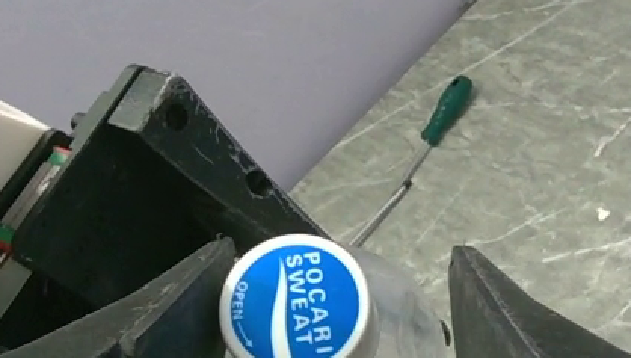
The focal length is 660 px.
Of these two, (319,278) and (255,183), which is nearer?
(319,278)

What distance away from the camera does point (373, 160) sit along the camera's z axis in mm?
758

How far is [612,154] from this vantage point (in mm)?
603

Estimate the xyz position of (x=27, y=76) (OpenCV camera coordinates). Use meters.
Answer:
(-0.259, -0.093, 0.612)

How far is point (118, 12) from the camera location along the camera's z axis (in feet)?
2.067

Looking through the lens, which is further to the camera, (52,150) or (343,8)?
(343,8)

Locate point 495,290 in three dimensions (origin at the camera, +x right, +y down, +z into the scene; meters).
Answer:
(0.030, 0.019, 0.108)

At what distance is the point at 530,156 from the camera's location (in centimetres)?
64.9

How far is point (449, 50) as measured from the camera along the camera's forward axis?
2.617 feet

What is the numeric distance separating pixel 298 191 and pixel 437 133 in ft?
0.603

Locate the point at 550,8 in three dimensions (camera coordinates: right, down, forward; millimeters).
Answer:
(278, -201, 751)

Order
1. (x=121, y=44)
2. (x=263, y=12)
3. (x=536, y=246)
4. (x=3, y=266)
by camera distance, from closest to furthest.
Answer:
1. (x=3, y=266)
2. (x=536, y=246)
3. (x=121, y=44)
4. (x=263, y=12)

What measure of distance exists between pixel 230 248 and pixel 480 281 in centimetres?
5.8

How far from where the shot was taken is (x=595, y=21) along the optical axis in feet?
2.305

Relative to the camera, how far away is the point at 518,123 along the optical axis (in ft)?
2.231

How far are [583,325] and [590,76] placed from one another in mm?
275

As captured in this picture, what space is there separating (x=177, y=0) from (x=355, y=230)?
0.298 metres

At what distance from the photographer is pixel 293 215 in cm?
20.5

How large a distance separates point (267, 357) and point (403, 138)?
0.647 metres

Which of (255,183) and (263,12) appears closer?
(255,183)

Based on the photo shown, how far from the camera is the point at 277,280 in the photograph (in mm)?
127

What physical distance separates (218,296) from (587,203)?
0.530m

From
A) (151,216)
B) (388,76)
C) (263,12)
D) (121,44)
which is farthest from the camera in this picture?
(388,76)
